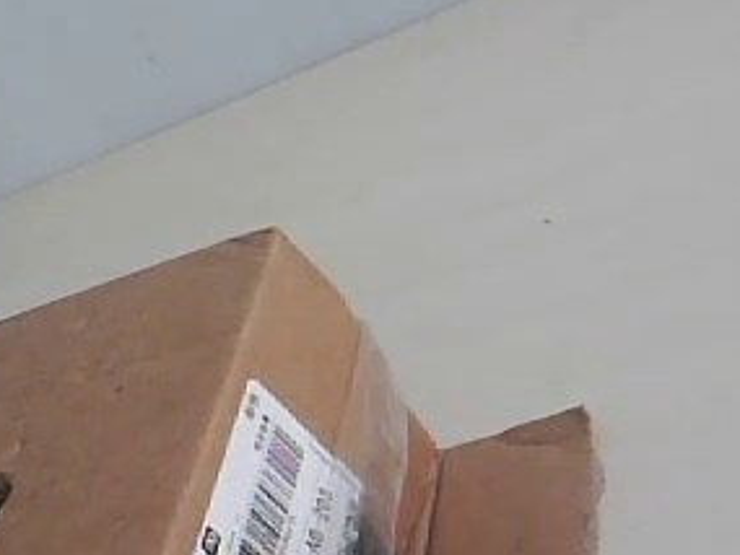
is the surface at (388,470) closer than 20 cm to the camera Nope
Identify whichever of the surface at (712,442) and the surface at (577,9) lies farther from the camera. surface at (577,9)
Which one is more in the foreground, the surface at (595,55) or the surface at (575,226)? surface at (575,226)
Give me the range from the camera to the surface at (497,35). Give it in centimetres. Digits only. 63
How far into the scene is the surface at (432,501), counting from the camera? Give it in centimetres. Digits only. 39
